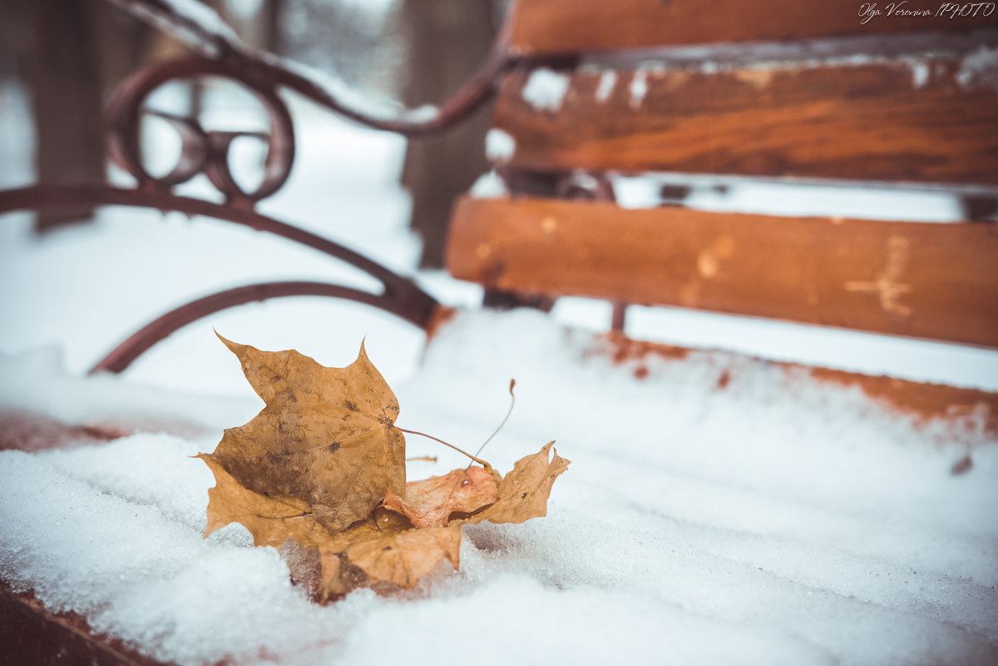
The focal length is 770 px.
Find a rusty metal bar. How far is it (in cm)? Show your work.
Position in the image: (239, 300)
Endpoints: (91, 369), (430, 309)
Size in pixels = sqrt((430 - 91)**2 + (369 - 309)**2) = 344 px
True size ~ 25.8 cm
Distance from the camera = focal length * true size / size in pixels = 770 * 25.8 / 344 = 57.8 cm
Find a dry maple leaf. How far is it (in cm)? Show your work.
Position in the image: (353, 476)
Endpoints: (224, 434), (542, 515)
Size in pixels = sqrt((542 - 224)**2 + (515 - 434)**2) = 328 px
True size ~ 14.1 cm
Distance from the camera = focal length * true size / size in pixels = 770 * 14.1 / 328 = 33.1 cm
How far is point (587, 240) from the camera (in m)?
0.628
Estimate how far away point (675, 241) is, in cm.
59.2
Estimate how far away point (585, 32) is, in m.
0.634
